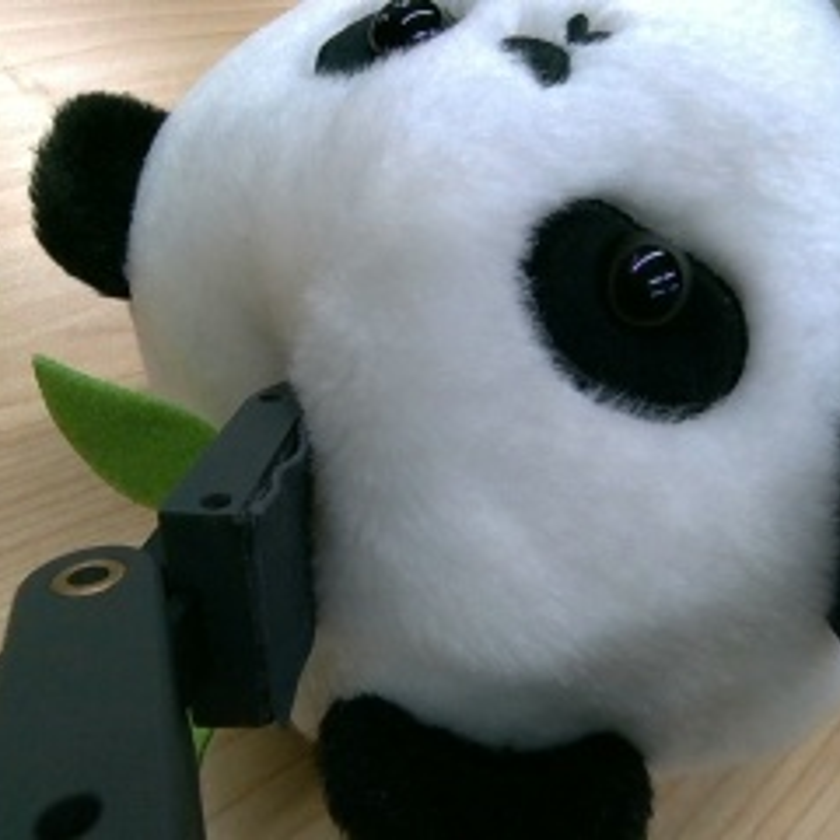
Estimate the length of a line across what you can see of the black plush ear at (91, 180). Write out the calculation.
Real size ≈ 2.5 cm
Edges: (72, 274), (109, 96)
Apparent size = √((109 - 72)² + (274 - 96)²) = 182 px
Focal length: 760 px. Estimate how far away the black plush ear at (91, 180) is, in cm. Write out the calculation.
Distance from the camera = focal length · real size / apparent size = 760 · 2.5 / 182 = 10.4 cm
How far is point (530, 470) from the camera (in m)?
0.071
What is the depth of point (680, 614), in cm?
7.3
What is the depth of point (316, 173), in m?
0.076
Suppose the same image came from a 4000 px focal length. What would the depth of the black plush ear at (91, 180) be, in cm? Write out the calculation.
Distance from the camera = focal length · real size / apparent size = 4000 · 2.5 / 182 = 54.9 cm
